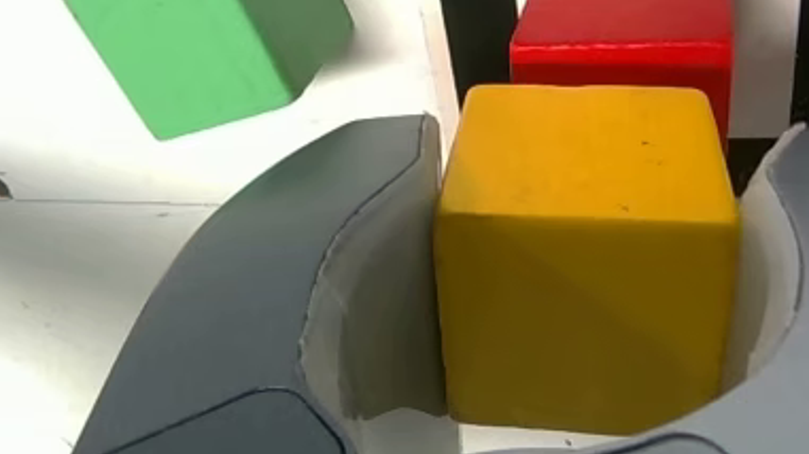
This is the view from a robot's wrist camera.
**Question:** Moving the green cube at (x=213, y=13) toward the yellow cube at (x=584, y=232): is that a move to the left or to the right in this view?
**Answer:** right

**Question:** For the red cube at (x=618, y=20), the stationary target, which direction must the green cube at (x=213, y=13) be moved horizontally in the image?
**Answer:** right

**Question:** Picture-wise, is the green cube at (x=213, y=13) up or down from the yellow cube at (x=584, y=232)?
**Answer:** up

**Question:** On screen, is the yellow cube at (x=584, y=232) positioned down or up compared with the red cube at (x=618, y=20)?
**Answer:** down

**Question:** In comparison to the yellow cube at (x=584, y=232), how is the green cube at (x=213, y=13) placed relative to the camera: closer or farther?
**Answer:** farther

